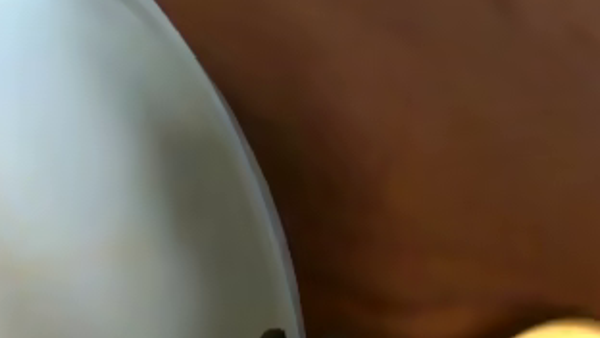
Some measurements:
the spot at pixel 33,177 z-depth - 107 mm
the spot at pixel 187,29 z-depth - 335 mm
the spot at pixel 447,50 z-depth - 411 mm
the spot at pixel 522,216 z-depth - 381 mm
